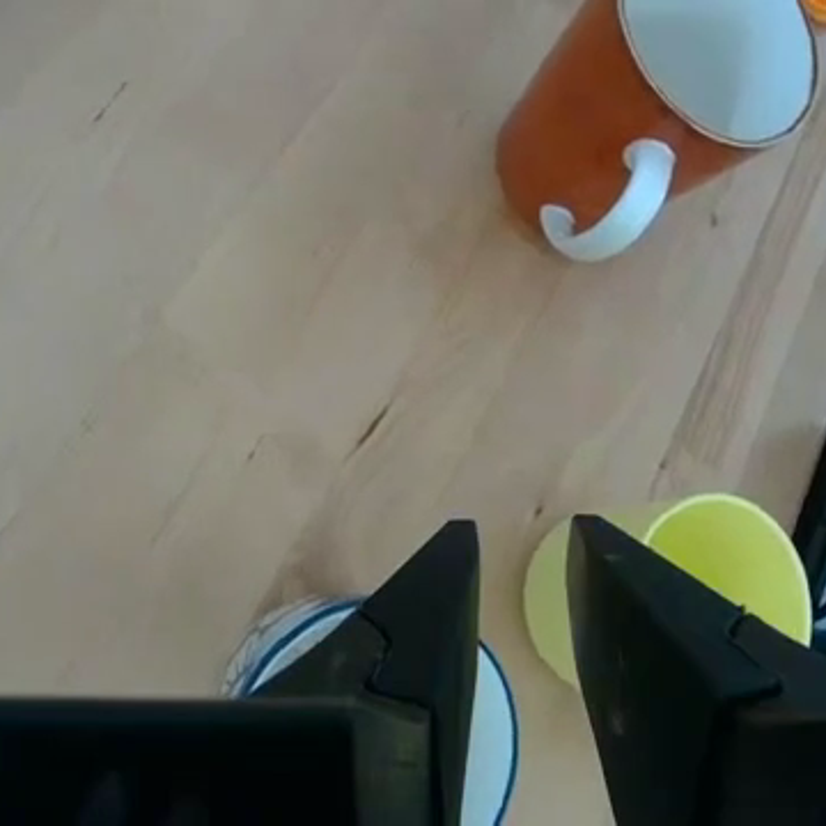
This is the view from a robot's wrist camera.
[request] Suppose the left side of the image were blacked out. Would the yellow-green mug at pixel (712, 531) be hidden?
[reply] no
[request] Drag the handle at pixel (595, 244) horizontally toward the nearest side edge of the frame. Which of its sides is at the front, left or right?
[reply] right
